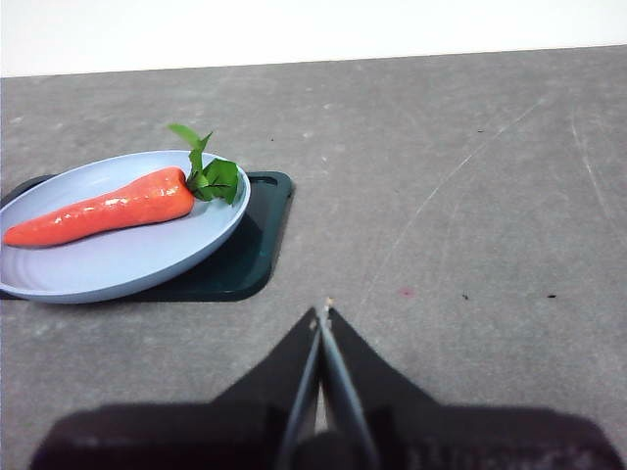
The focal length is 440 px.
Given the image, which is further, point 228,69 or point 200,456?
point 228,69

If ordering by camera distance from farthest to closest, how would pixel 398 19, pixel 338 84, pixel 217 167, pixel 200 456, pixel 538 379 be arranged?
1. pixel 398 19
2. pixel 338 84
3. pixel 217 167
4. pixel 538 379
5. pixel 200 456

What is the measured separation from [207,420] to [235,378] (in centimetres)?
20.2

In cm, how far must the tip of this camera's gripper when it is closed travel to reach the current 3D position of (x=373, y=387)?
4.0

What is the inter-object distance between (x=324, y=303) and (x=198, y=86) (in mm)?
490

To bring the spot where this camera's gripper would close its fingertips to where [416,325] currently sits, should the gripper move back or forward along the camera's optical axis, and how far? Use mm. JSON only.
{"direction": "forward", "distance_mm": 142}

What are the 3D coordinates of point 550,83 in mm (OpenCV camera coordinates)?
(286, -188, 555)

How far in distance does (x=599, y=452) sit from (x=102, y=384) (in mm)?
258

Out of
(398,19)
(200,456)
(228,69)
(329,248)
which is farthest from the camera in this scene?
(228,69)

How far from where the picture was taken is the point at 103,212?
335 mm

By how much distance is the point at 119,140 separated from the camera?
0.52m

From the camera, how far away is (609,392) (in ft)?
0.73

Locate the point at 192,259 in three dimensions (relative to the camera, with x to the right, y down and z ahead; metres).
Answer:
(-0.085, 0.017, 0.291)

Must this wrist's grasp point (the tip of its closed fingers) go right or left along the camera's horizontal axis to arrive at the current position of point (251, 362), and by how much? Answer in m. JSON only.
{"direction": "left", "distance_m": 0.041}

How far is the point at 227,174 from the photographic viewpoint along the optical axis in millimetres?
357

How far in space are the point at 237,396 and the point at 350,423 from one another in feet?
0.07

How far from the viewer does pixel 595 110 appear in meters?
0.48

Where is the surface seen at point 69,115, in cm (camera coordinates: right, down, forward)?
(-34.0, -16.0, 59.9)

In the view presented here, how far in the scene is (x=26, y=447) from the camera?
0.726ft

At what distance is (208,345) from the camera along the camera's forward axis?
10.48 inches

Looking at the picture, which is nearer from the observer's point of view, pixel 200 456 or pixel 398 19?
pixel 200 456

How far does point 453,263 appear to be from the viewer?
306mm

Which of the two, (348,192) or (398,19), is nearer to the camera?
(348,192)

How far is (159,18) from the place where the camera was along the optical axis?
69.3 centimetres

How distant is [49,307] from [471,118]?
0.44 m

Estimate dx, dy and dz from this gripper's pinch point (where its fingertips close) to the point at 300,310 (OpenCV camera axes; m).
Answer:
(-0.014, 0.020, 0.160)

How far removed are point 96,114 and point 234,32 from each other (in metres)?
0.25
